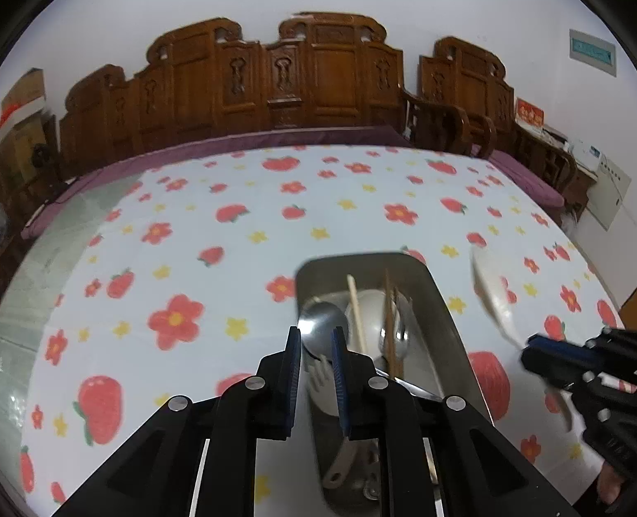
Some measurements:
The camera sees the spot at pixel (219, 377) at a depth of 19.4 cm.
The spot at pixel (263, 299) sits 25.8 cm from the camera.
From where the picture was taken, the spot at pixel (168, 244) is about 32.2 cm away.
